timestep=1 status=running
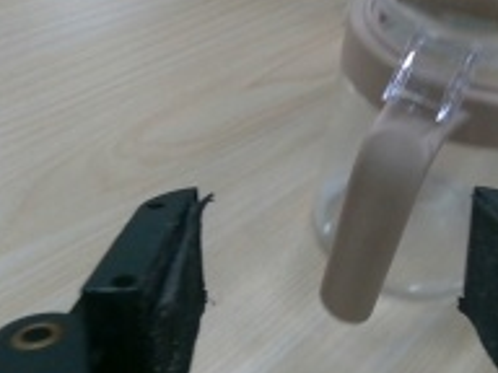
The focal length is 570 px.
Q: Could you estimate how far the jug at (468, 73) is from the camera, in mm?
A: 141
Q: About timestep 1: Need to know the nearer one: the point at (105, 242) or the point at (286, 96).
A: point at (105, 242)
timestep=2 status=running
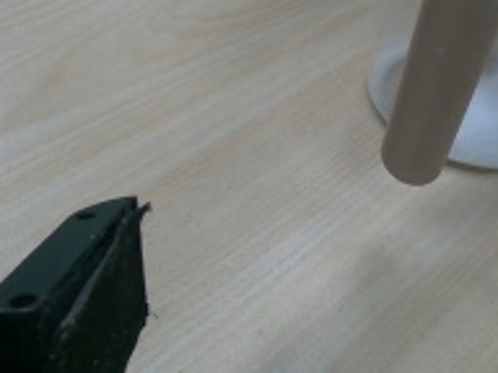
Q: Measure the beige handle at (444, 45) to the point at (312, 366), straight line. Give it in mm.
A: 85
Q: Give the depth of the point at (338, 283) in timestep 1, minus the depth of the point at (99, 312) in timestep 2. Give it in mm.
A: 85
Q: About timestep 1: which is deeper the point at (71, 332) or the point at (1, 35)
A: point at (1, 35)
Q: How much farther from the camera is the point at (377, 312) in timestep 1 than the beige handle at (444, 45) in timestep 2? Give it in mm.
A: 82
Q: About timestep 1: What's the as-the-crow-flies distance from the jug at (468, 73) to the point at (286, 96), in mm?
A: 161
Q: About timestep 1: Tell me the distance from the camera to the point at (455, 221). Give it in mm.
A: 179
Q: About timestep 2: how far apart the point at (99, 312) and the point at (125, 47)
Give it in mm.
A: 166
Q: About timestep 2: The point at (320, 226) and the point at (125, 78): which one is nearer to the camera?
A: point at (320, 226)
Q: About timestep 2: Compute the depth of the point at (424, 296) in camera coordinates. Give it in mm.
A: 156
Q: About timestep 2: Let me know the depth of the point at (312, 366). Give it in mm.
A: 143
